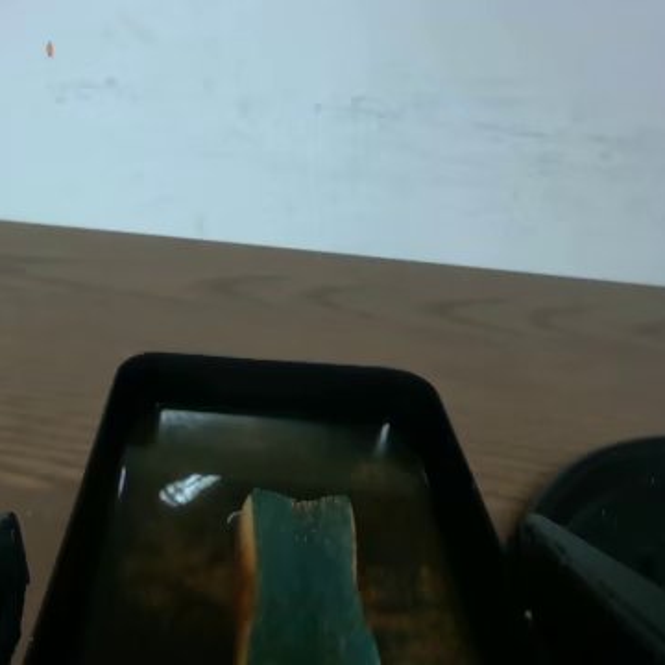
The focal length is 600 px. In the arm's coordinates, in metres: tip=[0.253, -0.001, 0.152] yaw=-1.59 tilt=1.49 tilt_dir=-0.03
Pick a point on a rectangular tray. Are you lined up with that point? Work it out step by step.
Rectangular tray: pixel (222, 425)
Where the gripper would land, going straight down: below the picture
Error right in the picture: about -0.008 m
Error up in the picture: about 0.221 m
Picture right, in the arm's axes = (cos(yaw), sin(yaw)) = (cos(-1.59), sin(-1.59)) = (-0.019, -1.000)
Picture up, in the arm's axes = (-sin(yaw), cos(yaw)) = (1.000, -0.019)
Move = error right * picture right + error up * picture up = -0.008 * (-0.019, -1.000) + 0.221 * (1.000, -0.019) = (0.221, 0.004) m
New position = tip + move = (0.253, -0.001) + (0.221, 0.004) = (0.474, 0.003) m
Distance to move = sqrt(0.221^2 + 0.004^2) = 0.221 m
Lined up (within 0.02 m)? 0.221 >= 0.02, so no
